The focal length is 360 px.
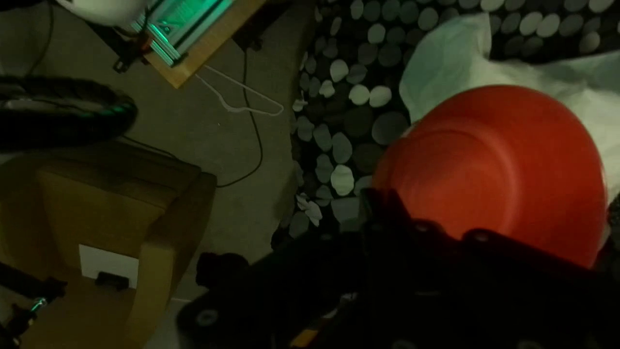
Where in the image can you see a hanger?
(238,110)

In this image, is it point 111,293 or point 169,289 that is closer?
point 169,289

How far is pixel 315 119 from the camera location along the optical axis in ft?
3.188

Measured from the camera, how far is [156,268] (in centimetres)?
132.4

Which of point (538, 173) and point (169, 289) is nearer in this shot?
point (538, 173)

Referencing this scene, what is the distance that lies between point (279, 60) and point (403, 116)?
2.931ft

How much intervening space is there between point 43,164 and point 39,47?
1.769 ft

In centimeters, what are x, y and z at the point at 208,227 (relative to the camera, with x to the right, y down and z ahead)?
(-59.0, 29.0, 199.2)

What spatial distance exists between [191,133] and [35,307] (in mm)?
1226

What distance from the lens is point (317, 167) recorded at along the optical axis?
40.11 inches

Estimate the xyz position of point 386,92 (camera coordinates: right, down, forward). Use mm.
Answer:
(167, -190, 808)

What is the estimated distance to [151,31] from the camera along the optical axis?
0.726m

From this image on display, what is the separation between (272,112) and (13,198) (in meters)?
1.087

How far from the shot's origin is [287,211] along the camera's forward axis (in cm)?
125.7

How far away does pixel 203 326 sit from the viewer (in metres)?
0.082

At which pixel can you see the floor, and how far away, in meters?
(203, 128), 1.721 meters

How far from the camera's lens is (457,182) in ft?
0.647

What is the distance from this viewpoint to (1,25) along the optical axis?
155.9 cm

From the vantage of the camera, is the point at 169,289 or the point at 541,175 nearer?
the point at 541,175
